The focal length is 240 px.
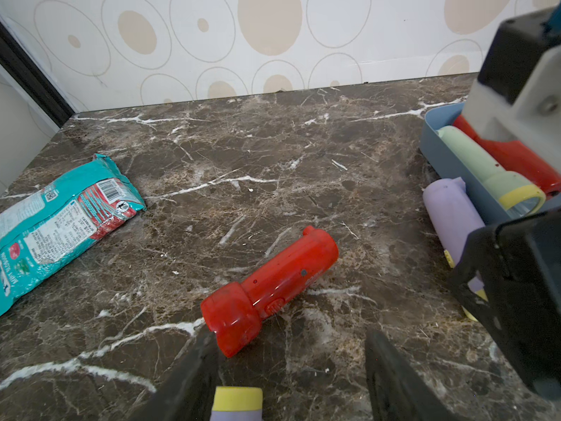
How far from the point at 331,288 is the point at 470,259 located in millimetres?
123

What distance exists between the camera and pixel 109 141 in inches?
15.78

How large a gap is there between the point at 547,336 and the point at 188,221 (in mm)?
289

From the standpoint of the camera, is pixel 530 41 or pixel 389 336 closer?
pixel 530 41

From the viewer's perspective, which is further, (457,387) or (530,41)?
(457,387)

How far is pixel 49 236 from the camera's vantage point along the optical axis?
0.265 meters

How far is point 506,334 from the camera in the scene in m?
0.098

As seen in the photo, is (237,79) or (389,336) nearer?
(389,336)

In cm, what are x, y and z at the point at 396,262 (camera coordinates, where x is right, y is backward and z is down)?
(11.2, -22.4, 4.7)

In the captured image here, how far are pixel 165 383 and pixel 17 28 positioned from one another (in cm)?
61.7

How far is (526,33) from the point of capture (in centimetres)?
9.5

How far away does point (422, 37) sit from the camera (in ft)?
1.328

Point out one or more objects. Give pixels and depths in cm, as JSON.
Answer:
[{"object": "lilac flashlight", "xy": [449, 214], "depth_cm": 21.0}, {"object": "red flashlight", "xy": [273, 285], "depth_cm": 19.0}]

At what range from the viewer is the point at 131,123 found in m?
0.428

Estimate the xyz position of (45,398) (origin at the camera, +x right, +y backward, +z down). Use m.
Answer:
(-0.187, -0.198, 0.140)

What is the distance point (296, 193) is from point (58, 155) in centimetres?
39.3

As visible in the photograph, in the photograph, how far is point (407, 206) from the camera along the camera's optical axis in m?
0.259

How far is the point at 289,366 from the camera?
0.614 ft
